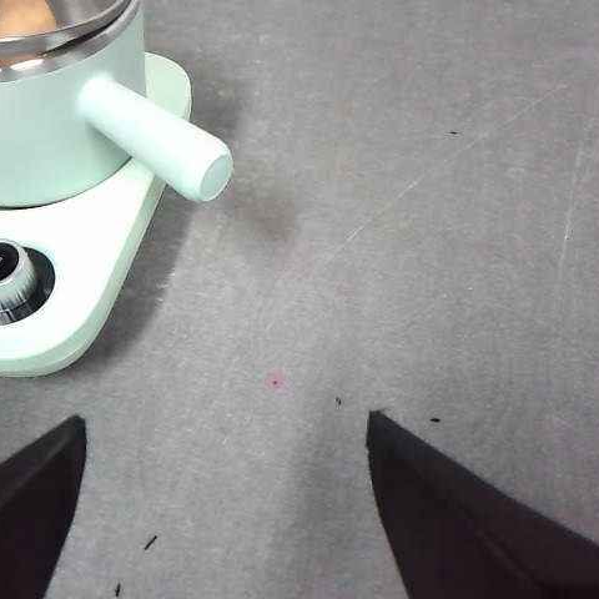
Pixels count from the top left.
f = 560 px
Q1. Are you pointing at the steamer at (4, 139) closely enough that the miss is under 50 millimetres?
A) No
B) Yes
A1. A) No

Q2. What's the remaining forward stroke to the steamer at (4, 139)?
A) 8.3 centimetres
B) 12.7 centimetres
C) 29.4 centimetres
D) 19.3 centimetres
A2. D) 19.3 centimetres

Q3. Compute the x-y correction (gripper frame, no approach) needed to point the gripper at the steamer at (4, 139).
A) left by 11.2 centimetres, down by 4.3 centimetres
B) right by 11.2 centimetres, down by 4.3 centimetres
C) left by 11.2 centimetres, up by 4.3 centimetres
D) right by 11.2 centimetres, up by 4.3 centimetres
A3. C) left by 11.2 centimetres, up by 4.3 centimetres

